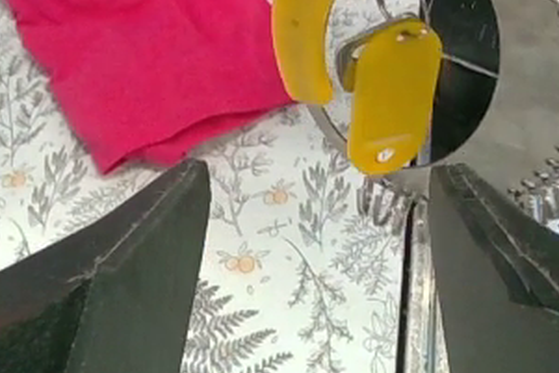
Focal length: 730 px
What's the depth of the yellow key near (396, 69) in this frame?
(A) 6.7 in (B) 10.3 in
(A) 6.7 in

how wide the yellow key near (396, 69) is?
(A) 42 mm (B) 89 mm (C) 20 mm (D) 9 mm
(C) 20 mm

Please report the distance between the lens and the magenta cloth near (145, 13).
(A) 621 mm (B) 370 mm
(A) 621 mm

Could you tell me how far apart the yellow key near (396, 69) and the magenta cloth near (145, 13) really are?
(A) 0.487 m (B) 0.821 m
(A) 0.487 m

